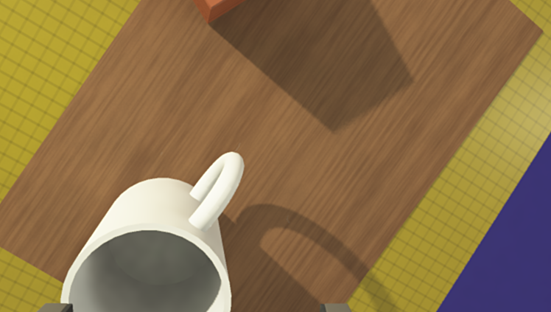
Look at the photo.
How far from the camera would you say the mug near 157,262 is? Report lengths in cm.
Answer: 30.2 cm
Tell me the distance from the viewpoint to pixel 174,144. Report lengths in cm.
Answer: 29.7 cm
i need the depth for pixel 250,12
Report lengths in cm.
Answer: 29.3 cm
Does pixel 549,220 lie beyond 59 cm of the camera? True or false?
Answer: True
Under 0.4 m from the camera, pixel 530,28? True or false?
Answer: True
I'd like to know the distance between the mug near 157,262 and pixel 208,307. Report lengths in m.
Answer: 0.070 m
